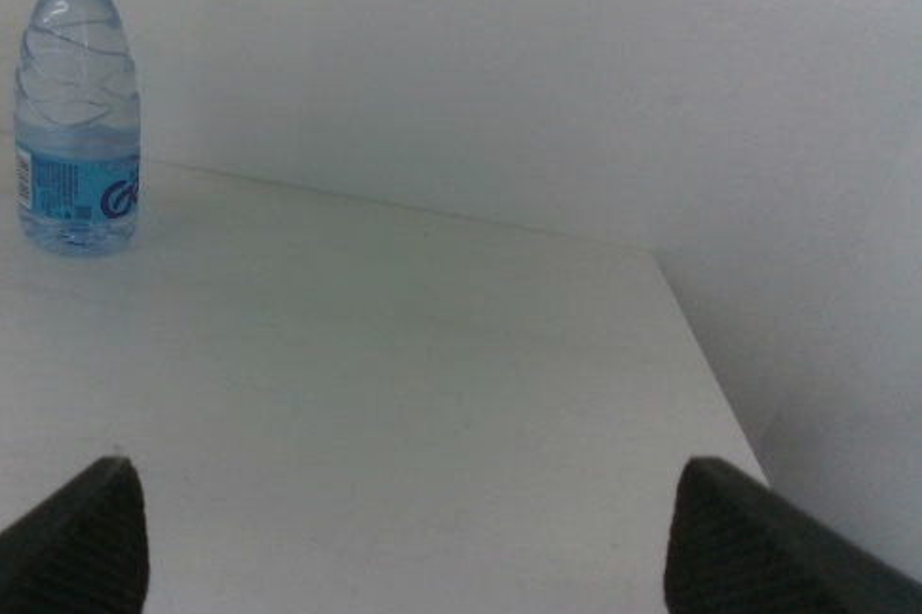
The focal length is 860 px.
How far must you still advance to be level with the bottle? 36.4 centimeters
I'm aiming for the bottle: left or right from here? left
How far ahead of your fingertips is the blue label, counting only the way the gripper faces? 36.9 centimeters
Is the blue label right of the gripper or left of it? left
